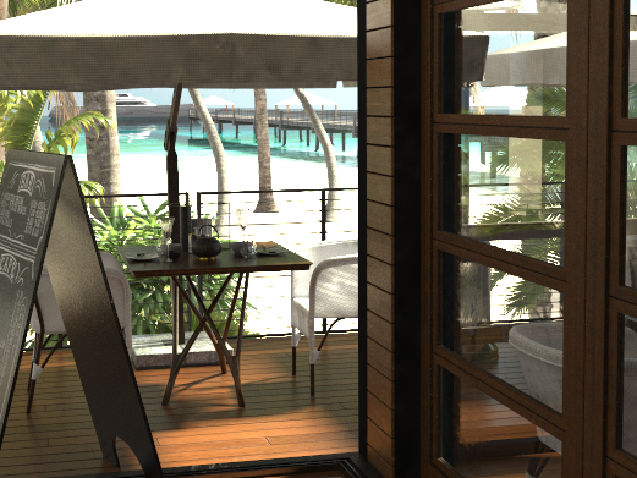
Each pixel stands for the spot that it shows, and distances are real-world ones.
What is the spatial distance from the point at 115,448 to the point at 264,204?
30.8 m

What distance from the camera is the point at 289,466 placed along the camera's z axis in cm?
467

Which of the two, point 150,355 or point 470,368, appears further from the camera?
point 150,355

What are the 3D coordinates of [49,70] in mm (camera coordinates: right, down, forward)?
(-1130, -708, 4478)

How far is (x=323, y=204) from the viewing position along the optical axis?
23.8ft

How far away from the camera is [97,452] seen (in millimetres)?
4908

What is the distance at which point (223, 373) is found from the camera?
249 inches

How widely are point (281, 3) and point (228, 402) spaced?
209cm

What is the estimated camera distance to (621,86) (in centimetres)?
290

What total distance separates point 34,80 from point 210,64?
0.75 m

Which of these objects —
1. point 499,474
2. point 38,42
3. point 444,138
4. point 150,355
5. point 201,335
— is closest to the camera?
point 499,474

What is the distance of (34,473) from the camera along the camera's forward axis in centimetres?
463

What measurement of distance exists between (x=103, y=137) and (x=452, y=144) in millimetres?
9208

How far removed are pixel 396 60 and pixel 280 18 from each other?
95cm

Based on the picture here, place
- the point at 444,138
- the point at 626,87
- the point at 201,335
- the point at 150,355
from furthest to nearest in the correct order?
1. the point at 201,335
2. the point at 150,355
3. the point at 444,138
4. the point at 626,87

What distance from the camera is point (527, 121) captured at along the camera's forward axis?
3.43 m

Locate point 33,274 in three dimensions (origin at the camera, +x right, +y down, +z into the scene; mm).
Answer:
(-1029, 128, 3876)

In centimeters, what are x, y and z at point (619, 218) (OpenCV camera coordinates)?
(80, -6, 295)

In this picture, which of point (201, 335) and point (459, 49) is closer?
point (459, 49)

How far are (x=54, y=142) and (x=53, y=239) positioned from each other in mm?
7360

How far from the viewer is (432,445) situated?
4367 millimetres

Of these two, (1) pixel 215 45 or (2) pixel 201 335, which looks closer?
(1) pixel 215 45

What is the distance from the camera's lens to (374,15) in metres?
4.39
